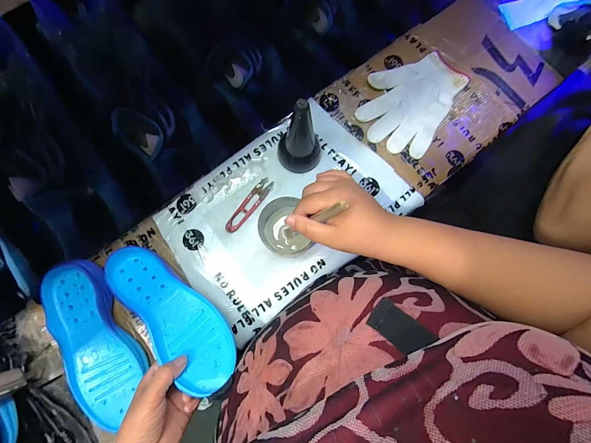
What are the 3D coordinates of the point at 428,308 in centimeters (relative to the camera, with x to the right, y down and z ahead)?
(12.7, 8.3, 27.2)

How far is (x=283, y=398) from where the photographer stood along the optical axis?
0.249 m

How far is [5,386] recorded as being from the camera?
33.6 centimetres

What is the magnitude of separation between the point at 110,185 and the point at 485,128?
66.6 centimetres

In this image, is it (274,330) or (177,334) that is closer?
(274,330)

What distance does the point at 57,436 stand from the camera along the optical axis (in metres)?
0.384

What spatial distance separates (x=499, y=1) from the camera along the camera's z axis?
0.554 metres

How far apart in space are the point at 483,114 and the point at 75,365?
2.435 ft

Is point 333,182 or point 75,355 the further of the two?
point 75,355

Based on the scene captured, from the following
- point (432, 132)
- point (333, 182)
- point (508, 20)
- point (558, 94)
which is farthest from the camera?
point (558, 94)

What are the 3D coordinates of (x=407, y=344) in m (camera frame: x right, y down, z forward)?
(0.097, 0.106, 0.246)

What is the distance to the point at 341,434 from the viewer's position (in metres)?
0.173

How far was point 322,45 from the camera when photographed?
57.3 cm

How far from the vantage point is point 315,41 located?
0.568m

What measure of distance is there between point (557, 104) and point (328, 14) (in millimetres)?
584

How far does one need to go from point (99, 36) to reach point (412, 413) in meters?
0.779

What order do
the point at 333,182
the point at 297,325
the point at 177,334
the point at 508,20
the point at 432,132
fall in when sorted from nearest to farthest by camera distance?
the point at 297,325 < the point at 333,182 < the point at 177,334 < the point at 432,132 < the point at 508,20

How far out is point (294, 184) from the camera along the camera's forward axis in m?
0.466

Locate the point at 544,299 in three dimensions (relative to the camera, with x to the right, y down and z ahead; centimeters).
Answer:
(22.3, 7.0, 25.5)

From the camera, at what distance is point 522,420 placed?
144 mm

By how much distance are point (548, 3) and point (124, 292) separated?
905mm

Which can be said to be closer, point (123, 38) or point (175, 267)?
point (175, 267)

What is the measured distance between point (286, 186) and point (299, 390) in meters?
0.298
